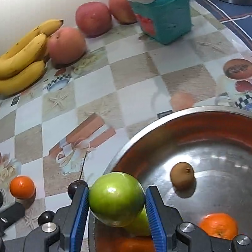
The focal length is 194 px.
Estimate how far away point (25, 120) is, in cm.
32.3
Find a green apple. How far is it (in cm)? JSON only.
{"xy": [116, 198], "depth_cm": 10.5}
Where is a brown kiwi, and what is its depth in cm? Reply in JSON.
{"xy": [182, 176], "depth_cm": 17.6}
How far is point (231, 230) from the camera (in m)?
0.13
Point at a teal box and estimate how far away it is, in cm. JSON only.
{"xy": [163, 16], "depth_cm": 23.1}
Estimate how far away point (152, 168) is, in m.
0.21
